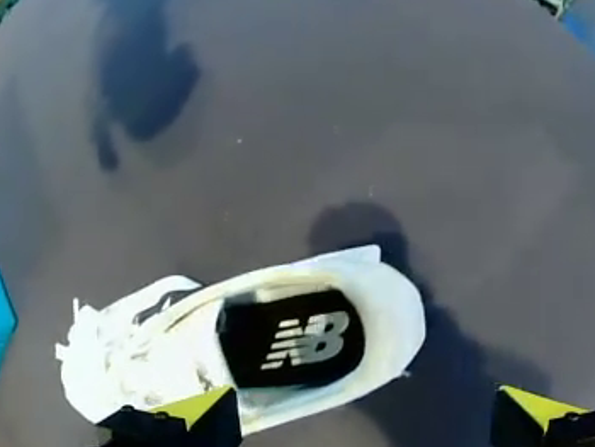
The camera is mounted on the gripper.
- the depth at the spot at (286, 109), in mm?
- That's 281 mm.
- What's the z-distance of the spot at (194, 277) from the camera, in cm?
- Around 27.3 cm.
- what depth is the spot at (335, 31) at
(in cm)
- I'd estimate 28.6 cm.
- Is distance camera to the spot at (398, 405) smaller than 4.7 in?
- no
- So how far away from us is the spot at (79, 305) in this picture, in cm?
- The depth is 29.8 cm.
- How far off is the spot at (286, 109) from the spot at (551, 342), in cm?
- Straight line: 27.5 cm.
